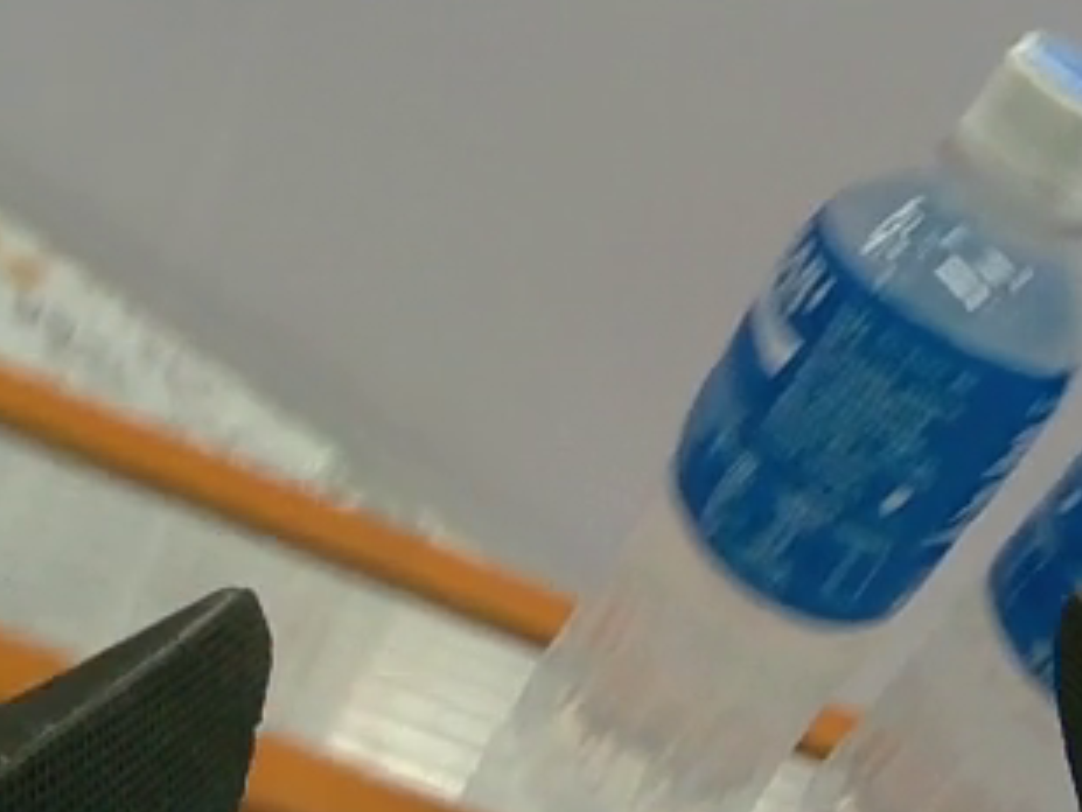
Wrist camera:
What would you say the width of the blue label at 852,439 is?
~5.8 cm.
